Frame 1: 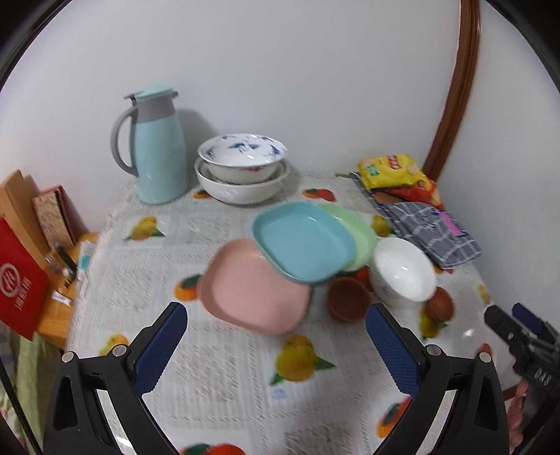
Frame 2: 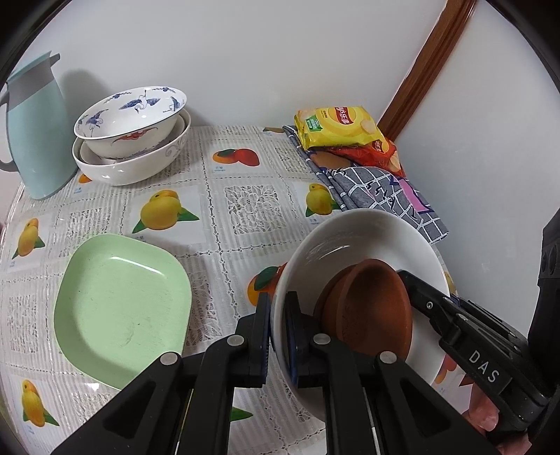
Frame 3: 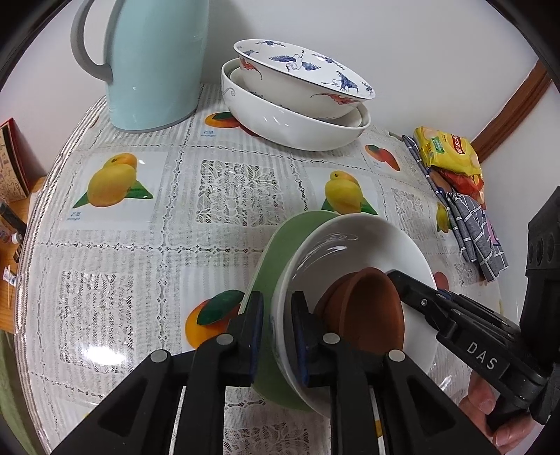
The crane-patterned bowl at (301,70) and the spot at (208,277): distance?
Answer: 31.5 cm
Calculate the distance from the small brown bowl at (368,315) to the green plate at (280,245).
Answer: 7.0 cm
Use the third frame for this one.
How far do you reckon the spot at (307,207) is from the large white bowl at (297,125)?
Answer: 7.9 cm
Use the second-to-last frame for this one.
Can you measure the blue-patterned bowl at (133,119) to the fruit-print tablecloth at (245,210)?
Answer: 26.9 cm
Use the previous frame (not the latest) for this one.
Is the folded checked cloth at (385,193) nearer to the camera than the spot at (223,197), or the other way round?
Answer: The spot at (223,197)
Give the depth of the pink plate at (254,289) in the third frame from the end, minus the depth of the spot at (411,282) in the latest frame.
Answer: 17.5 cm
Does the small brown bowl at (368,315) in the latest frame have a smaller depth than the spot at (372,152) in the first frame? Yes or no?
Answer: Yes
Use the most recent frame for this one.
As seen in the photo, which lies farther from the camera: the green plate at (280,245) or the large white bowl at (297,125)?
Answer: The large white bowl
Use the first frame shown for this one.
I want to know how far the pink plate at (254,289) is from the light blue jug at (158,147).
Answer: 30.8 cm
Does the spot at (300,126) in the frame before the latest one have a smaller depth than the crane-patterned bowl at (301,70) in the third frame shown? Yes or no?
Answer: No
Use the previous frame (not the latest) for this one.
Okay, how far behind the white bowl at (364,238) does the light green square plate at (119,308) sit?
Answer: 3.9 cm
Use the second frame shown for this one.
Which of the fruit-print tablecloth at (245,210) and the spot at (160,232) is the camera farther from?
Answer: The fruit-print tablecloth at (245,210)
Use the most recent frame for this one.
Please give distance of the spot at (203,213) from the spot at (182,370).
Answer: 13.3 cm
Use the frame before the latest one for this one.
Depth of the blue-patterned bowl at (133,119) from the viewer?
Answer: 26.6 cm
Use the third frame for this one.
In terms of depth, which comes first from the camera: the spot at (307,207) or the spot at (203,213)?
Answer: The spot at (203,213)
